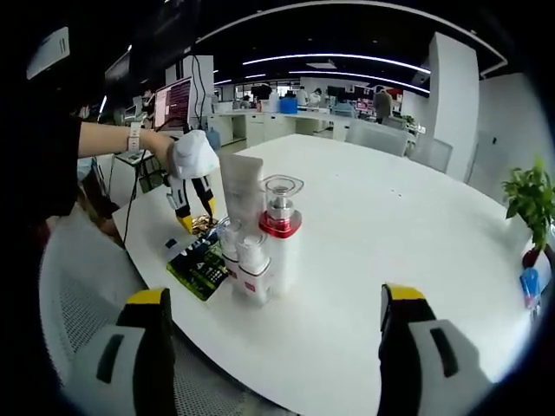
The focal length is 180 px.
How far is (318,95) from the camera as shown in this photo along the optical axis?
4421 millimetres

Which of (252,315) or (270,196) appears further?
(252,315)

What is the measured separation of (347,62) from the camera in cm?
376.6

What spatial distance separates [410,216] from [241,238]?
0.449m

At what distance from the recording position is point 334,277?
0.857 feet

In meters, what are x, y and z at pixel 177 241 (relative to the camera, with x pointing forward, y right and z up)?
(0.328, -0.199, -0.069)

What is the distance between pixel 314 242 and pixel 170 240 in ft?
0.950

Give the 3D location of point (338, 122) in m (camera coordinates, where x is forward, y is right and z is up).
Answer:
(2.110, 0.822, 1.112)

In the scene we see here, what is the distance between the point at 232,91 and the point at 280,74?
5.299ft

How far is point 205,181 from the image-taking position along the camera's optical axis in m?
0.351

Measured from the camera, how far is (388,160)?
0.773 meters

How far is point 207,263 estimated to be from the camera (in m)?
0.284

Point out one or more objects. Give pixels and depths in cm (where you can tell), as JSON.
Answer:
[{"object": "grey mesh chair", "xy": [78, 303]}, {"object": "green sachet", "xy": [200, 264], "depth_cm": 27.9}, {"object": "potted plant", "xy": [536, 208]}, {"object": "white tube", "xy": [243, 186], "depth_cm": 18.3}, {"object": "red-collared pump bottle", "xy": [279, 234], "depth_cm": 17.4}]

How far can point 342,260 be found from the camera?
291 millimetres

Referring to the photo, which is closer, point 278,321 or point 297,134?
point 278,321

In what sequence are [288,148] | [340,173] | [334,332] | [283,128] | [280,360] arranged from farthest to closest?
1. [283,128]
2. [288,148]
3. [340,173]
4. [334,332]
5. [280,360]

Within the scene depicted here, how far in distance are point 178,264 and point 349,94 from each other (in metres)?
5.077

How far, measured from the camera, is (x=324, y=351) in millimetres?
165
